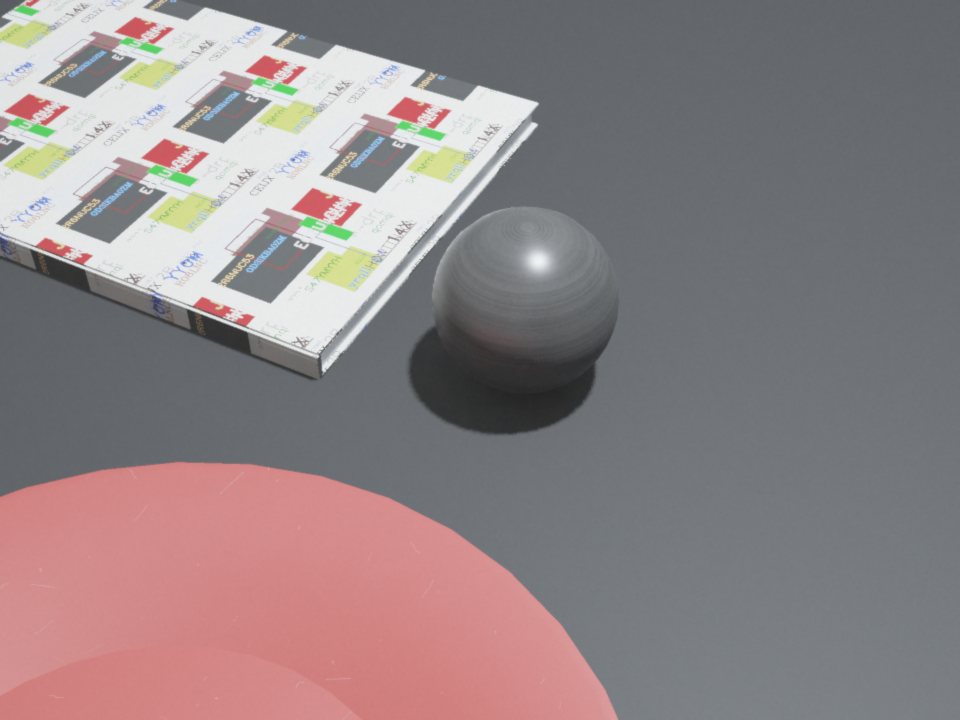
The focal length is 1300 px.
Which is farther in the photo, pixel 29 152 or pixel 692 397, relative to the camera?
pixel 29 152

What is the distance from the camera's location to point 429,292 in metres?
0.44

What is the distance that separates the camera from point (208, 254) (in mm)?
440

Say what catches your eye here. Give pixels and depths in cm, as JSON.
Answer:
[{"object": "ball", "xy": [525, 300], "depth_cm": 36.8}]

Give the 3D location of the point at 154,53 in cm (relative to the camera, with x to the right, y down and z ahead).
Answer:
(-13.3, -12.5, 53.1)

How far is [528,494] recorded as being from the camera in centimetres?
37.8

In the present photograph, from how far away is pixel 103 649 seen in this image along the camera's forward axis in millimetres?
336

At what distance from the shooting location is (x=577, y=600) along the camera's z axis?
13.86 inches

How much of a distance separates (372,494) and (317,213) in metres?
0.14

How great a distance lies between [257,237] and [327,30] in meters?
0.15

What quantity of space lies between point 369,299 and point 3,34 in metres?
0.23

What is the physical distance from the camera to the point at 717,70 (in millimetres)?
540

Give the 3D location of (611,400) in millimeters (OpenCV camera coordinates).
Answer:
(41, 13, 405)

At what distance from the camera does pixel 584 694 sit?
0.31 m

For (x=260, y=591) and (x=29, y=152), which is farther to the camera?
(x=29, y=152)

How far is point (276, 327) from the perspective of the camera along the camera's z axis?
1.357ft

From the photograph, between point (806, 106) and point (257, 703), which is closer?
point (257, 703)

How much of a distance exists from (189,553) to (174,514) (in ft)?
0.04
